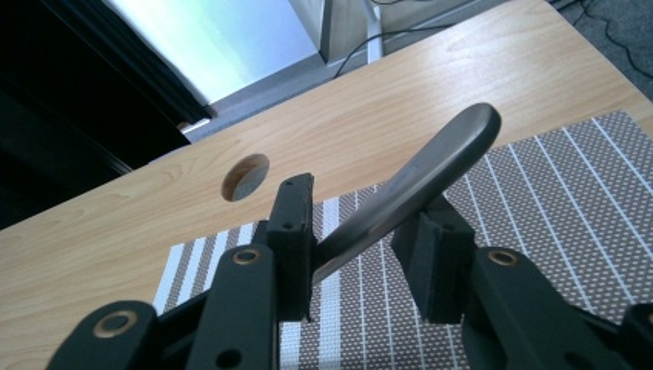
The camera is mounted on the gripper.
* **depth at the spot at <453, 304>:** 8 cm
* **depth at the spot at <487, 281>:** 6 cm
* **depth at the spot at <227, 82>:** 182 cm
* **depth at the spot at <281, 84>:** 178 cm
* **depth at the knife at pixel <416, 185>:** 8 cm
